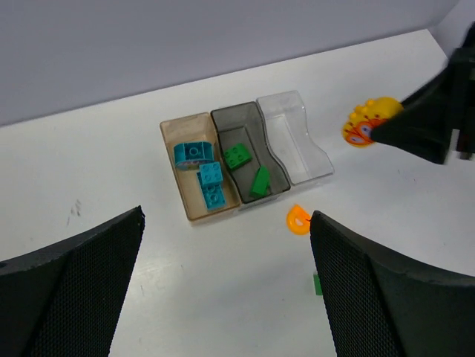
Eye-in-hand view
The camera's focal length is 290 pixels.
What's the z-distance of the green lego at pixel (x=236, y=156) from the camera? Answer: 49.2 centimetres
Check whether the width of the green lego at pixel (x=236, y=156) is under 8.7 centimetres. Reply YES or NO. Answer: YES
